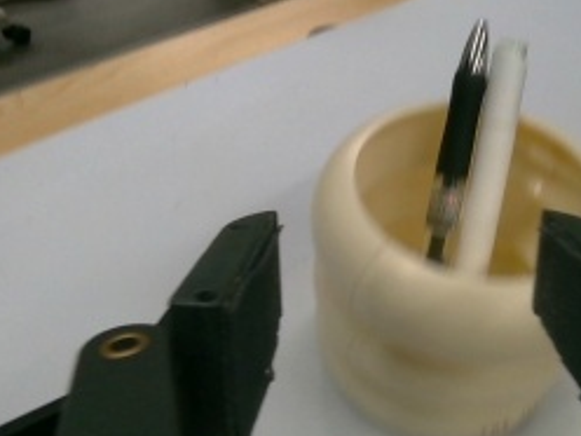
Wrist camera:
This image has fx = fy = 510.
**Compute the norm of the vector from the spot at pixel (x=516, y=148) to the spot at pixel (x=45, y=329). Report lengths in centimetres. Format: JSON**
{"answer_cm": 21.6}

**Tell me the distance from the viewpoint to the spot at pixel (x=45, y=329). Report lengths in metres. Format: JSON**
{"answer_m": 0.242}

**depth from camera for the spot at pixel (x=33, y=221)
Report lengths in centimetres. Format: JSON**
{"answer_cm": 28.7}

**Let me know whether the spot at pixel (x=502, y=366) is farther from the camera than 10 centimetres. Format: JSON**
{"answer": true}

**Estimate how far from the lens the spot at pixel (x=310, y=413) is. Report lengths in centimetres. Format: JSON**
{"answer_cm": 20.8}

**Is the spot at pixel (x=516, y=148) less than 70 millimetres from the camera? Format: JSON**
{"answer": false}

